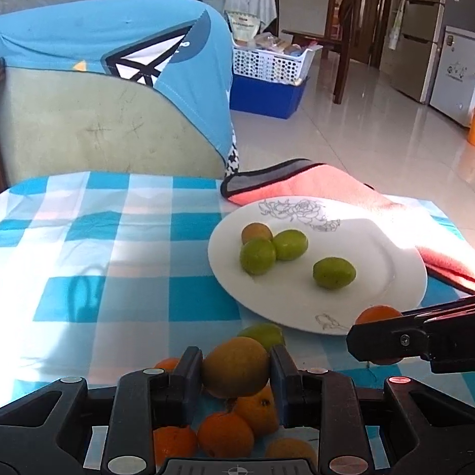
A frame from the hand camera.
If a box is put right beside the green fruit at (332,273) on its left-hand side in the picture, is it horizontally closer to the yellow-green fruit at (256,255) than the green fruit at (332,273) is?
yes

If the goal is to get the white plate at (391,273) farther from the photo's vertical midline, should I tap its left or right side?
left

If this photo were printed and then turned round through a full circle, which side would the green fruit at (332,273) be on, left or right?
right

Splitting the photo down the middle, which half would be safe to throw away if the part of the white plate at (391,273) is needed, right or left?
left

